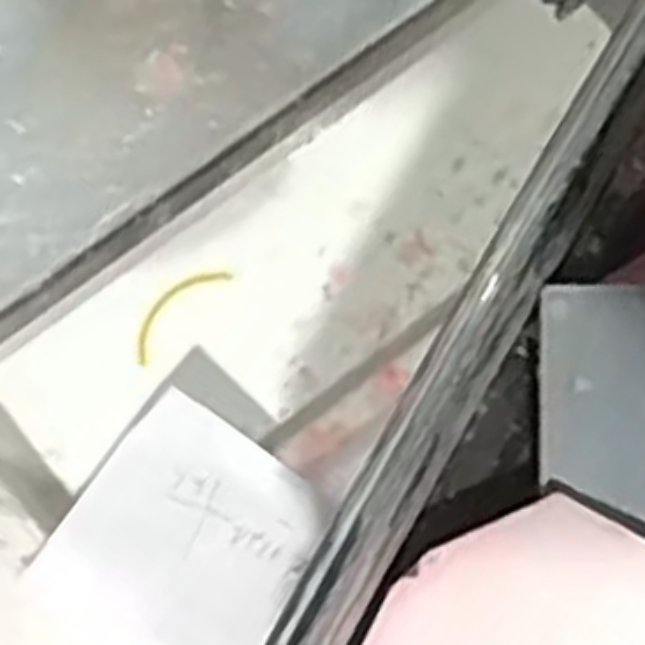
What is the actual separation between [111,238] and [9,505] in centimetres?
14.2

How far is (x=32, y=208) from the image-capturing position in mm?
242

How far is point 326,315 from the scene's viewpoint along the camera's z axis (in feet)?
1.371

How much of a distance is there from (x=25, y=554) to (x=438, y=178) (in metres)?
0.184

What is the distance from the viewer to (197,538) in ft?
1.174

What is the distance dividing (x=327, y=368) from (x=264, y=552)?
73mm

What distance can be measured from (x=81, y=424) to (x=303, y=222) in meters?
0.098

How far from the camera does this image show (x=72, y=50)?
250mm

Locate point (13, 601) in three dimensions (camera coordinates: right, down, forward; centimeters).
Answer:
(-8.5, 7.7, 34.9)

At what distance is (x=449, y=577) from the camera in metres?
0.211

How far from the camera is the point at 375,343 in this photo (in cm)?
41.5

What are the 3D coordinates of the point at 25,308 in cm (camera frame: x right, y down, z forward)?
(-5.6, -0.2, 24.2)

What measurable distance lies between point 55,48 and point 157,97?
22 millimetres

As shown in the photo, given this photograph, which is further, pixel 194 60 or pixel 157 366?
pixel 157 366

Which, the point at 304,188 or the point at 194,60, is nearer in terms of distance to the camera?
the point at 194,60

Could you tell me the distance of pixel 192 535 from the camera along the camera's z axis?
357mm

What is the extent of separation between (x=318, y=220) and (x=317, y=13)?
174mm

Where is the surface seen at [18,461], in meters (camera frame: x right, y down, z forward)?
(-0.095, 0.044, 0.401)

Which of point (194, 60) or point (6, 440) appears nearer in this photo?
point (194, 60)

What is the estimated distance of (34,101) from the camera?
0.809 feet

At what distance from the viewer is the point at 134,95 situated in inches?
9.77
